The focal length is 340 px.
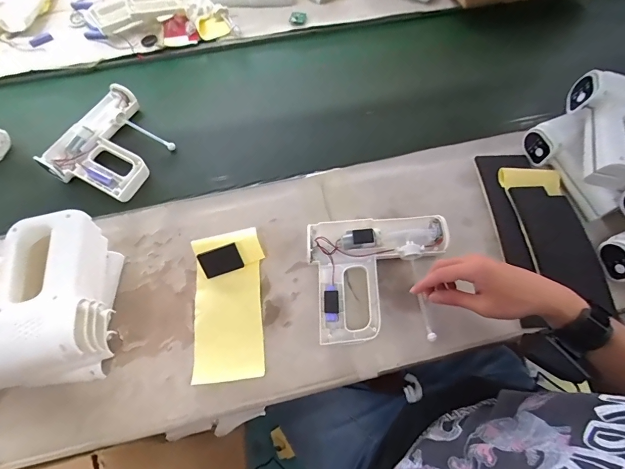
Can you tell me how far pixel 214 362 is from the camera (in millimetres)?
473

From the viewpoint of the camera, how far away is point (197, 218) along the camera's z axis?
0.57 m

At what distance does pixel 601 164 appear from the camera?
0.48 m

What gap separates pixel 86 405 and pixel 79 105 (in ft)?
2.16

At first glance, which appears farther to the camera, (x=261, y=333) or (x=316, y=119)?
(x=316, y=119)

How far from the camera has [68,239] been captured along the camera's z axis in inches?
16.72

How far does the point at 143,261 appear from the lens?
0.55 m

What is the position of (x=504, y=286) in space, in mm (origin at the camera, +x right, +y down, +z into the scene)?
(220, 60, 394)

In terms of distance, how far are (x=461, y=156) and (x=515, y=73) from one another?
1.293 ft

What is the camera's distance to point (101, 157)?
24.91 inches

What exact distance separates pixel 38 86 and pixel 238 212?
0.60 m

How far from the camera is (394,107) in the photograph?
0.75 meters

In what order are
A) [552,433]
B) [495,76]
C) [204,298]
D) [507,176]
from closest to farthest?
[552,433]
[204,298]
[507,176]
[495,76]

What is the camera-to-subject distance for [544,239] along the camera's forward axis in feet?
1.77

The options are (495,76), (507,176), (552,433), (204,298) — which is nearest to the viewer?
(552,433)

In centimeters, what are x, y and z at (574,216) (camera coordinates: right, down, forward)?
(42.2, -3.0, 55.3)

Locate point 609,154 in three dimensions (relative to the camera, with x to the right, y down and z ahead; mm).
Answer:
(420, -112, 485)

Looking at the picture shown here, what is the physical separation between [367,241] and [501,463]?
297mm

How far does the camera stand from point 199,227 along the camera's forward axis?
570mm

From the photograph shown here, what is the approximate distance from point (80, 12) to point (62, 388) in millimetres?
862

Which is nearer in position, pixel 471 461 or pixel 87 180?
pixel 471 461

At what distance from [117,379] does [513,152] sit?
739 mm

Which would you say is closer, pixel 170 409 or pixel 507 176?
pixel 170 409
